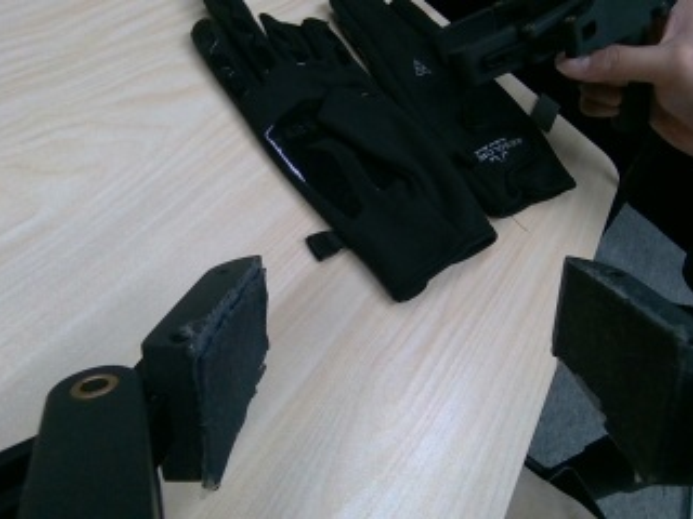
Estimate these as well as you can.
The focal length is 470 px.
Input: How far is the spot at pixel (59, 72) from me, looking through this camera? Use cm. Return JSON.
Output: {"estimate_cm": 22.5}
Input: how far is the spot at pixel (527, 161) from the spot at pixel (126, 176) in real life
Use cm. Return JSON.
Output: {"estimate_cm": 23.9}
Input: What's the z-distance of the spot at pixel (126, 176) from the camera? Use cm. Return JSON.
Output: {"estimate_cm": 21.2}
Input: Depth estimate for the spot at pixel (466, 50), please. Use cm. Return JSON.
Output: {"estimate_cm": 26.4}
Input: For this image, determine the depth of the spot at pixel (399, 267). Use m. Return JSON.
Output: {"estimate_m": 0.229}
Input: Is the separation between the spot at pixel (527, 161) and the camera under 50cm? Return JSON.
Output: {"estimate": true}
